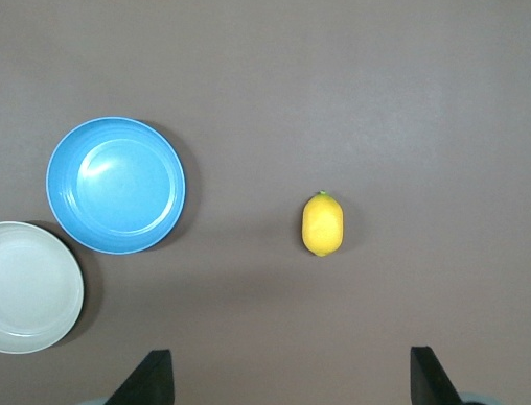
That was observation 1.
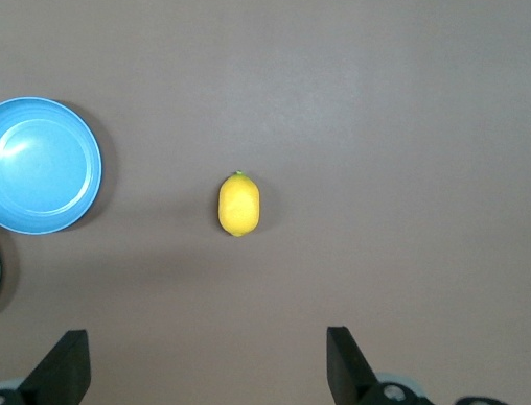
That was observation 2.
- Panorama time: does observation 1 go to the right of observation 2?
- no
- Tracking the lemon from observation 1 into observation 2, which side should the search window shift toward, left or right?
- left
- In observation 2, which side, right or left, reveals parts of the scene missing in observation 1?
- right
